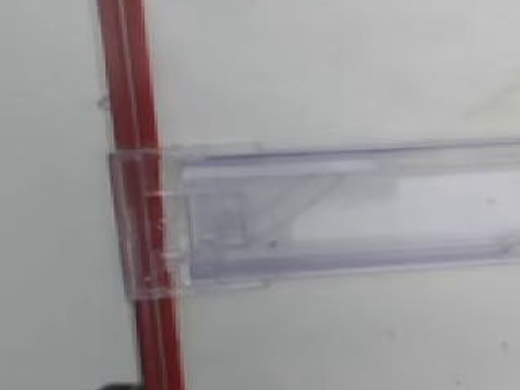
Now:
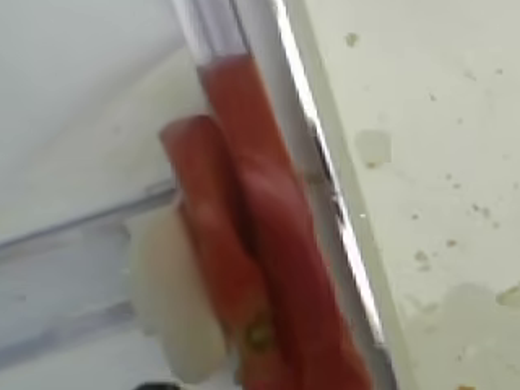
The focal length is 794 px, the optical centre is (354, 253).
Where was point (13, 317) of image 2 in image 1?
[476, 218]
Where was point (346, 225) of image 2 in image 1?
out of view
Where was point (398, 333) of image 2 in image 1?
out of view
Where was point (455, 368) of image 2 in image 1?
out of view
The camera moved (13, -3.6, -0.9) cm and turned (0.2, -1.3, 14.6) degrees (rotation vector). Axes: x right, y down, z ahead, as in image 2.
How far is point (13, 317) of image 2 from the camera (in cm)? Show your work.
In image 1: (476, 218)
Lens distortion: small
Corrected for the turn = (476, 218) rotated by (-0.2, 1.3, -14.6) degrees = (482, 189)
Parallax in x = 482 - 13 = 469 px
Pixels from centre = 482 - 354 = 128 px
Depth = (focal length * move right - pixels from centre * move ahead) / parallax = (794 * 13 - 128 * (-0.9)) / 469 = (10322 - (-115.2)) / 469 = 10437.2 / 469 = 22.3 cm
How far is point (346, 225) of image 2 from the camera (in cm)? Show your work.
In image 1: out of view, so can't triangulate
Depth by eye: about 23.0 cm
